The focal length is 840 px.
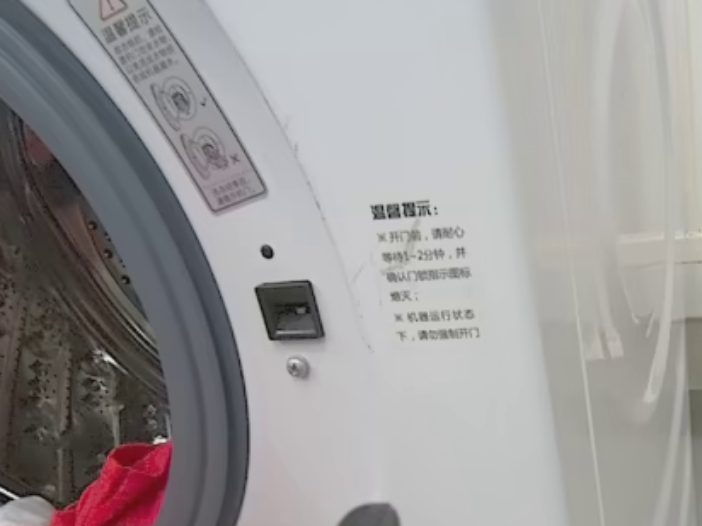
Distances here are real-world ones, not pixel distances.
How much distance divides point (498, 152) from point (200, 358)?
0.151 m

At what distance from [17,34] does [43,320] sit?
1.662ft

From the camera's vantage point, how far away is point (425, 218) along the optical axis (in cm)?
26.6

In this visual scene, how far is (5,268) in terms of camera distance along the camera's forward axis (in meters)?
0.791

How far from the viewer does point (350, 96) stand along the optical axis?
26.6cm

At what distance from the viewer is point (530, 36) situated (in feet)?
0.873

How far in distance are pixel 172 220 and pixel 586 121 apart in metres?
0.159

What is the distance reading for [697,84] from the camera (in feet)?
3.749

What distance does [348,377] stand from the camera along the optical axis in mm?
316

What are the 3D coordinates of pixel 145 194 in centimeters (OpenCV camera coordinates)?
(-7.0, -2.2, 33.0)

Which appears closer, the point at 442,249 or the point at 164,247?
the point at 442,249

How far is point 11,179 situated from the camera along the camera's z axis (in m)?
0.812

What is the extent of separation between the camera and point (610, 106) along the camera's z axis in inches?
15.27

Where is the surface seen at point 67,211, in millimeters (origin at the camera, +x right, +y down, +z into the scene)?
(-239, -37, 814)

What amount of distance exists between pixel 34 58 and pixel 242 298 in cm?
10.2

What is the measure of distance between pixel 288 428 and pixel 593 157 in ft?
0.538

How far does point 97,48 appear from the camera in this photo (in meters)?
0.320

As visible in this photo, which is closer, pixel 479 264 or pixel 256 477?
pixel 479 264

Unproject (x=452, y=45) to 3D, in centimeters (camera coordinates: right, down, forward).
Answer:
(2.9, -5.9, 24.9)

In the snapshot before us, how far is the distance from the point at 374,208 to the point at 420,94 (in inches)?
1.47
